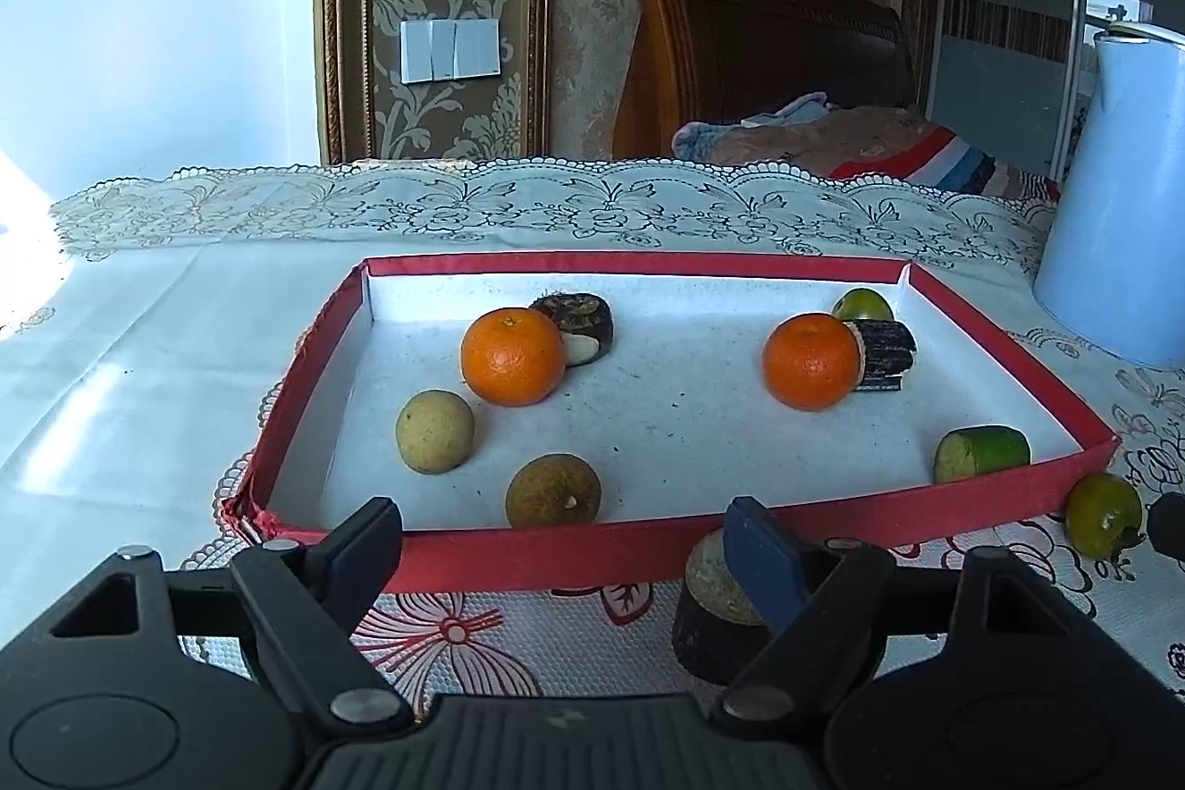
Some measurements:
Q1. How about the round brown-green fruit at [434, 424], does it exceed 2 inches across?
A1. no

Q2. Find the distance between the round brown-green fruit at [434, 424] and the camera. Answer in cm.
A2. About 23 centimeters.

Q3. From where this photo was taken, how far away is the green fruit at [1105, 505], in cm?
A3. Somewhere near 19 centimeters.

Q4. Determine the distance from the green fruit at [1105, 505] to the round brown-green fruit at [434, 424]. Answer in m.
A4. The distance is about 0.25 meters.

